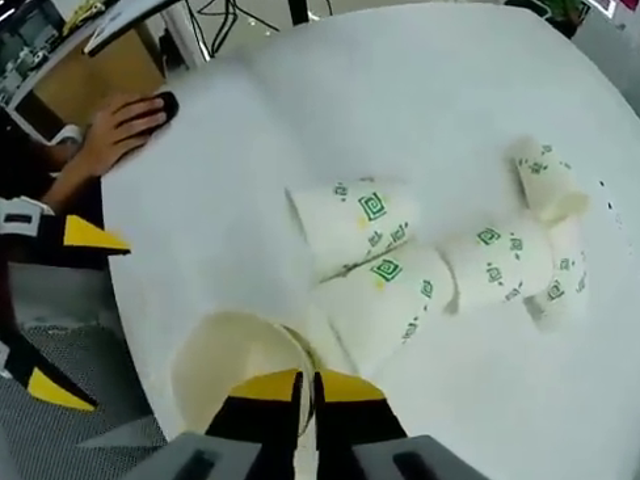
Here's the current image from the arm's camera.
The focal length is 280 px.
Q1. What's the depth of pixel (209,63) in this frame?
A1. 34.3 cm

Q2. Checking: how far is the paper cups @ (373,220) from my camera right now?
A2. 17.5 cm

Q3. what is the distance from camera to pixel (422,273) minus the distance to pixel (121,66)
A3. -87.2 cm

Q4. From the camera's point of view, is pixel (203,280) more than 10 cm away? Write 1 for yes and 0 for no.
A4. 1

